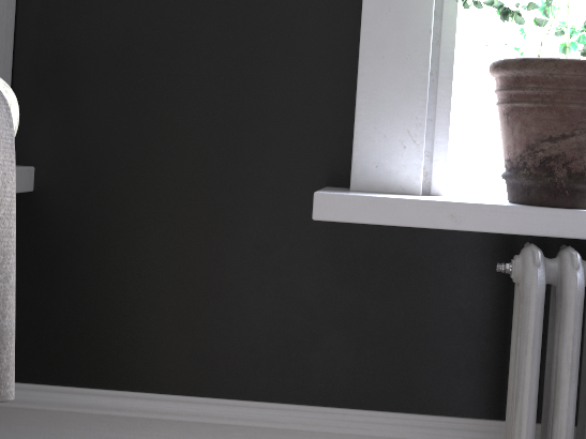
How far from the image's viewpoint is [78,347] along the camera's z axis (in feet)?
8.62

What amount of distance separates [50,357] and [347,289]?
82 cm

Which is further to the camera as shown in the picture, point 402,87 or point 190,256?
point 190,256

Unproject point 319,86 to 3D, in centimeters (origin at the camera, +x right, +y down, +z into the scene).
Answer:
(7, -35, 250)

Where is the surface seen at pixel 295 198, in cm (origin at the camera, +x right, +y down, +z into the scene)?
(1, -6, 253)

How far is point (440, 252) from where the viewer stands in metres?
2.49

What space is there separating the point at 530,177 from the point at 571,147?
0.12 m

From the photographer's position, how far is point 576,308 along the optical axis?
81.8 inches

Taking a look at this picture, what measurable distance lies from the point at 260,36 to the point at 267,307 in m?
0.72

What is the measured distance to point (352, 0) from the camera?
2.47 meters

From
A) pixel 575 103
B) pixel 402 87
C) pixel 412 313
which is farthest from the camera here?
pixel 412 313

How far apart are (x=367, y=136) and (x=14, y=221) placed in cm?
100

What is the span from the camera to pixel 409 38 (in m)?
2.33

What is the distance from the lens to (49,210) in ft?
8.57

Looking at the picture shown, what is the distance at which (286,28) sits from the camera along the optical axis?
250 cm

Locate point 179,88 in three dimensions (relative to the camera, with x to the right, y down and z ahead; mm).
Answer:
(-301, -350, 2544)

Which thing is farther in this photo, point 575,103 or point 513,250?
point 513,250

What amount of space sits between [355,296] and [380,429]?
1.17 feet

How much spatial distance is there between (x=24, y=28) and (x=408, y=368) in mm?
1371

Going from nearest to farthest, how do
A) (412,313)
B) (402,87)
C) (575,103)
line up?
(575,103)
(402,87)
(412,313)

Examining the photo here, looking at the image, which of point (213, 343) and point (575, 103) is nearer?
point (575, 103)

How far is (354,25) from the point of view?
97.5 inches

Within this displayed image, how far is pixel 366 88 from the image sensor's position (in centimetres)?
235
